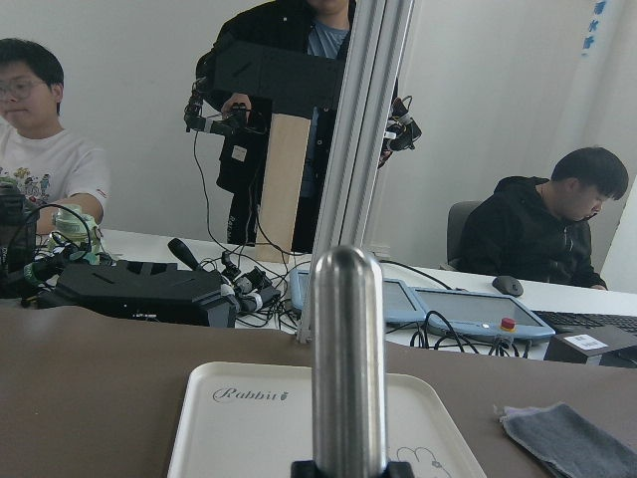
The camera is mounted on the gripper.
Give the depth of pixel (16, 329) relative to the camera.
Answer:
Around 591 mm.
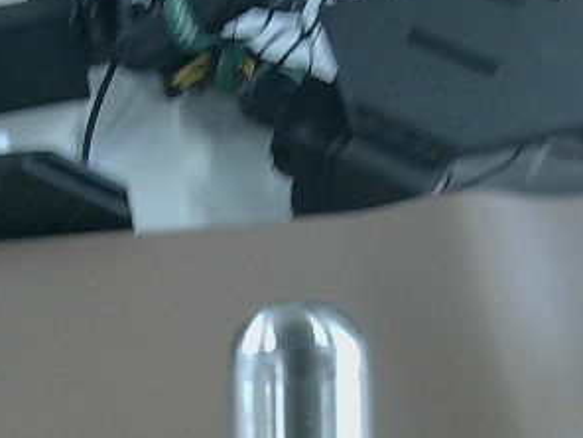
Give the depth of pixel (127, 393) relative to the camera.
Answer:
Around 414 mm.
